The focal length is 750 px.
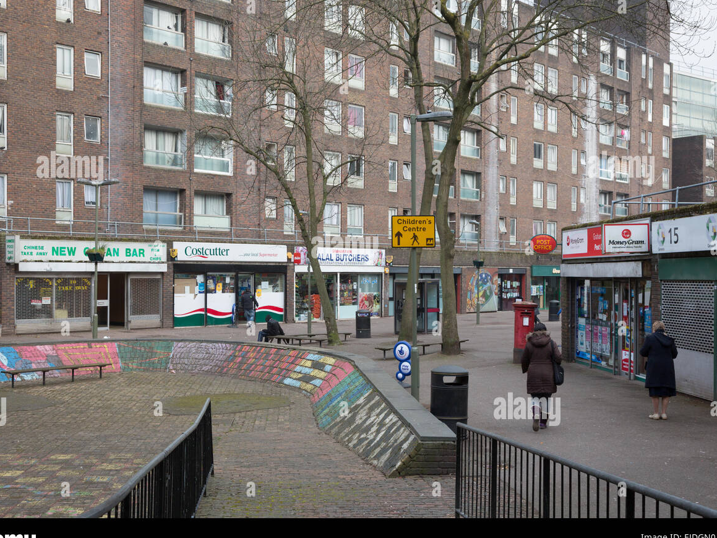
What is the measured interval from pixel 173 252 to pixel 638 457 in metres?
28.3

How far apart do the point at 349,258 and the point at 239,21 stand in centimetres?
1407

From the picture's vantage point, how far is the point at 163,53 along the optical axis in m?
36.5

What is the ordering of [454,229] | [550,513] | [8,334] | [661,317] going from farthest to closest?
1. [454,229]
2. [8,334]
3. [661,317]
4. [550,513]

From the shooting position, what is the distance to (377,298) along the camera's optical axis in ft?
147

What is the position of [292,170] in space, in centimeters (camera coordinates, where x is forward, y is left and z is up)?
(4235, 372, 558)

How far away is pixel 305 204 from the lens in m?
42.2

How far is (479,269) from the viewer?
166ft

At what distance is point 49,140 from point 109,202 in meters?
3.73

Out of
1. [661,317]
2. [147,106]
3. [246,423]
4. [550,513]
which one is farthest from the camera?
[147,106]

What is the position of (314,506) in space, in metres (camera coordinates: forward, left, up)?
(7.50, 0.44, -2.39)

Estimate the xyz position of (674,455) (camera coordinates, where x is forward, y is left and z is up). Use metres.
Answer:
(9.79, -4.12, -2.44)

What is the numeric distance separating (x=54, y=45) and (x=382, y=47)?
18594mm

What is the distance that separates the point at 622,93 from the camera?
213ft

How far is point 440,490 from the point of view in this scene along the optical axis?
8.05 metres

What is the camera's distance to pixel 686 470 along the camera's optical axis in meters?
9.03

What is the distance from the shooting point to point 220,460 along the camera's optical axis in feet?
32.8

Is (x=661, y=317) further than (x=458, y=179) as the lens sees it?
No

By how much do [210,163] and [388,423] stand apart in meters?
30.1

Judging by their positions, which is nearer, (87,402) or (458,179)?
(87,402)

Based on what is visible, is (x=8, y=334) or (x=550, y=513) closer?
(x=550, y=513)

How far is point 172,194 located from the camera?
123 ft

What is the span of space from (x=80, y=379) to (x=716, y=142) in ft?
223
